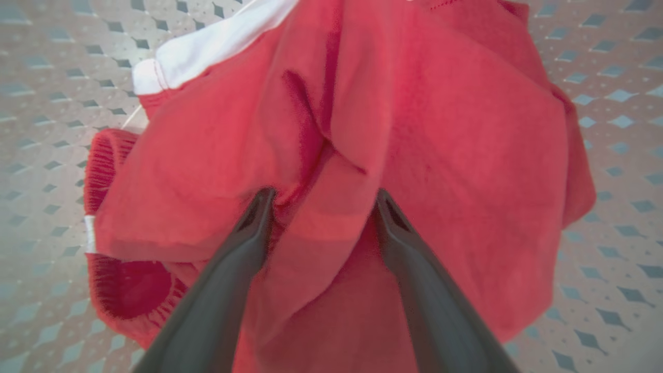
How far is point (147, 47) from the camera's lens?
0.128 meters

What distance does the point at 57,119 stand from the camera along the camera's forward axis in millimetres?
120

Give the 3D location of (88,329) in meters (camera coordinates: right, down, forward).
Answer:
(-0.119, 0.074, 0.117)

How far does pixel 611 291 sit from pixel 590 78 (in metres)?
0.095

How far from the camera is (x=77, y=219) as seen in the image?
137 mm

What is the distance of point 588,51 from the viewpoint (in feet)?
0.351

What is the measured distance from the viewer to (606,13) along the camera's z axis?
9.4 centimetres

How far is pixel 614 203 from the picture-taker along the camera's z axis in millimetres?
103

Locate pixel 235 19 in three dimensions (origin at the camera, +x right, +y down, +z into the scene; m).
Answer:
(-0.053, -0.088, 0.138)

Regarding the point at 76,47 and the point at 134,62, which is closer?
the point at 76,47

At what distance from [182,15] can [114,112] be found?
69 millimetres

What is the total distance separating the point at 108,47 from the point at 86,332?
0.138m

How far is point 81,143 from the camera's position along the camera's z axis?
137 mm

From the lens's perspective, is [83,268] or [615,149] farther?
[83,268]

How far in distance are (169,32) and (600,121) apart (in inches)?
8.56

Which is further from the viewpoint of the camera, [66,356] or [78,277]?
[78,277]

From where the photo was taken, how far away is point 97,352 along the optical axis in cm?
11.4
